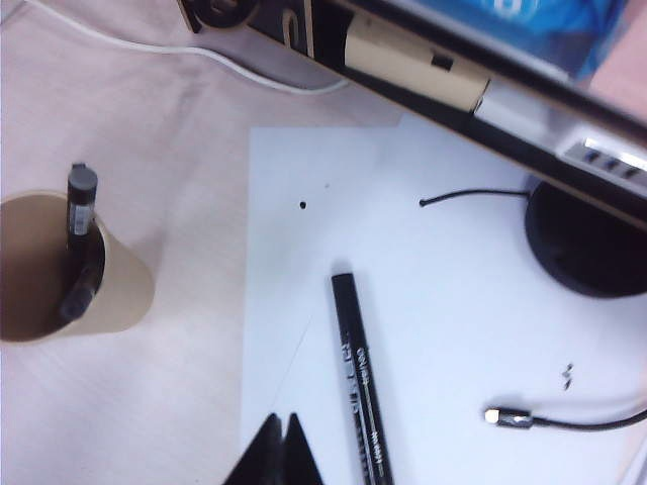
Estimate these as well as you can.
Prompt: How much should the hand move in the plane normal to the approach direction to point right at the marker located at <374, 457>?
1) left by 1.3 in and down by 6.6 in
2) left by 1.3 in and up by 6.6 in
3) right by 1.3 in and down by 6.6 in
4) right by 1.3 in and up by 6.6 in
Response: 3

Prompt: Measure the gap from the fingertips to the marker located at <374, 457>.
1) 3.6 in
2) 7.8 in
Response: 2

